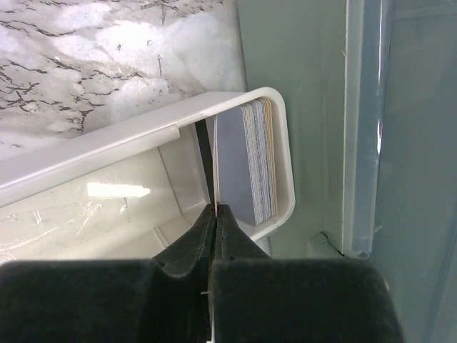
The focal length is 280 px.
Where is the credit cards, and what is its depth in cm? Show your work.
Location: (258, 161)
Endpoints: (218, 164), (273, 161)
Size in the image = √((273 − 218)² + (164 − 161)²) = 55 px
Physical size ≈ 3.6 cm
Distance = focal length × physical size ÷ size in the image = 280 × 3.6 ÷ 55 = 18.3 cm
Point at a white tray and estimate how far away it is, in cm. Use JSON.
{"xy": [93, 153], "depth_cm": 12.2}
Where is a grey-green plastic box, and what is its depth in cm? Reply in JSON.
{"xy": [400, 143], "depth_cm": 13.3}
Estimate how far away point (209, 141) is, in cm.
20.5
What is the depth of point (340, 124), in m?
0.131
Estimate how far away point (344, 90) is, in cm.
12.1
